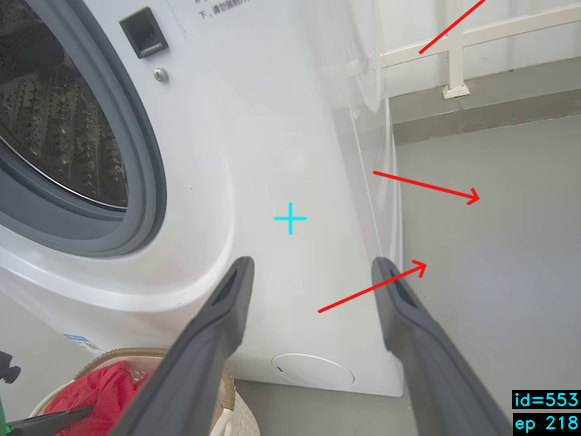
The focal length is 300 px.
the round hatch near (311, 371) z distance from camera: 14 inches
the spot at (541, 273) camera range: 16 inches
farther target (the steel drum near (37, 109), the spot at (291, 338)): the steel drum near (37, 109)
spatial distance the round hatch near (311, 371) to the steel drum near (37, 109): 21 inches
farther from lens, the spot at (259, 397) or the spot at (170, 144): the spot at (259, 397)
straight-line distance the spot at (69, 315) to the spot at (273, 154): 16 inches
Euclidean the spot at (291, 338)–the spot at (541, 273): 15 inches
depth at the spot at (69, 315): 16 inches
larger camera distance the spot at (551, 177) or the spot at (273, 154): the spot at (551, 177)
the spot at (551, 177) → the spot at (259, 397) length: 25 inches
